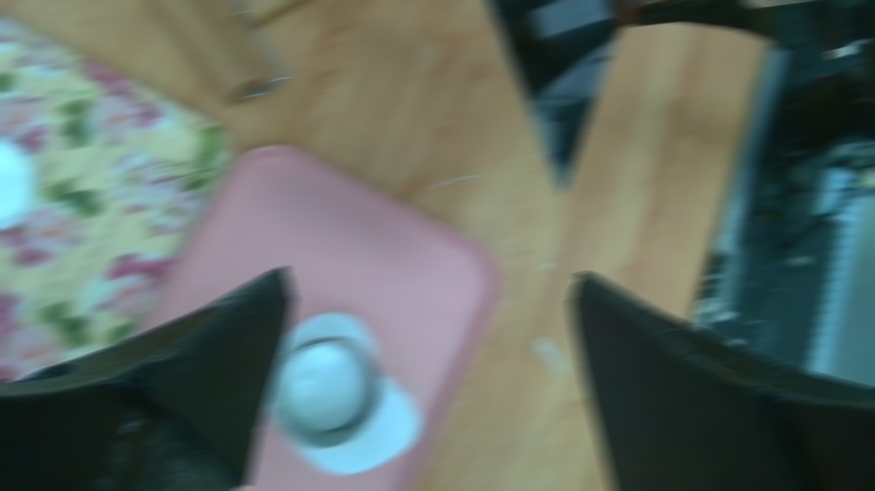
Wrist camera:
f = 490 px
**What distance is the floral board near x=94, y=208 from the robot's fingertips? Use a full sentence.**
The floral board near x=94, y=208 lies roughly 307 mm from the fingertips.

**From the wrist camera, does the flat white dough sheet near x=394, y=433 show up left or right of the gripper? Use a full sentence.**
With respect to the fingers, the flat white dough sheet near x=394, y=433 is located on the left.

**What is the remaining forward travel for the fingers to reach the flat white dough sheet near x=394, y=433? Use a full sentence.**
Ignoring sideways offset, the flat white dough sheet near x=394, y=433 is ahead of the fingertips along the tool axis by 26 mm.

